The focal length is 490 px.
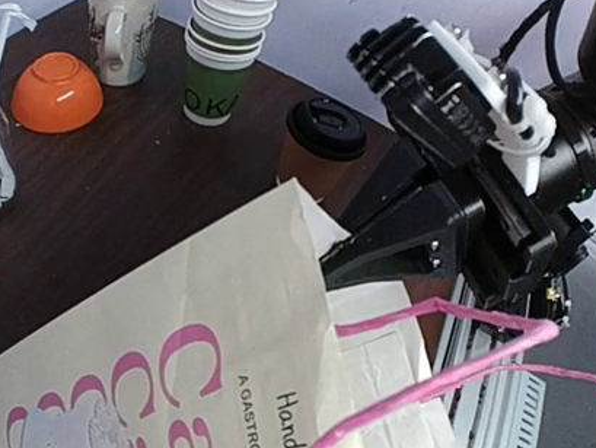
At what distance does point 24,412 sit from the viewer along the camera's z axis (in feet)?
0.742

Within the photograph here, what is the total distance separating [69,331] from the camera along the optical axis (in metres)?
0.227

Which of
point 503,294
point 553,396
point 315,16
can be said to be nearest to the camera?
point 503,294

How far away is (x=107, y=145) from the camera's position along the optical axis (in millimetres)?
530

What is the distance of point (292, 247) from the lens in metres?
0.161

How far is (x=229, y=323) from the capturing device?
16.6cm

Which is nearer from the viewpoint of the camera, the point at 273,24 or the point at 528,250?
the point at 528,250

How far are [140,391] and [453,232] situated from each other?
0.462ft

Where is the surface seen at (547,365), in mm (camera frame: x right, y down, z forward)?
(302, 166, 523)

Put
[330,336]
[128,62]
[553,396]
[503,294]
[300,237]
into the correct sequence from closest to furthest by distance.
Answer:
[330,336]
[300,237]
[503,294]
[553,396]
[128,62]

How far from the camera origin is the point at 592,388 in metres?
0.524

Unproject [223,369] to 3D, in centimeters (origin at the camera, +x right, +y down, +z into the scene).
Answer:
(-2.5, 4.9, 15.8)

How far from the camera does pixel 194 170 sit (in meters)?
0.544

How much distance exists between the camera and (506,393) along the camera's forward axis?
1.582ft

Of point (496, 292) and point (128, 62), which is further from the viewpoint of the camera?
point (128, 62)

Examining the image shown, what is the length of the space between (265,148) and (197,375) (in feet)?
1.518

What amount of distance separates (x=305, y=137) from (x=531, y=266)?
329 mm

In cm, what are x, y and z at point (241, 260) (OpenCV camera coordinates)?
(-2.0, 1.3, 17.4)

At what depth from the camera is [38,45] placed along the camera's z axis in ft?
1.985

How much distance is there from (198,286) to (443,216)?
0.099 m

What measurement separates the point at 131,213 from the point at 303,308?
37.8 centimetres

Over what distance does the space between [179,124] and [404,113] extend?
490 mm

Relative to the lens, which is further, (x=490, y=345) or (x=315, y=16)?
(x=315, y=16)
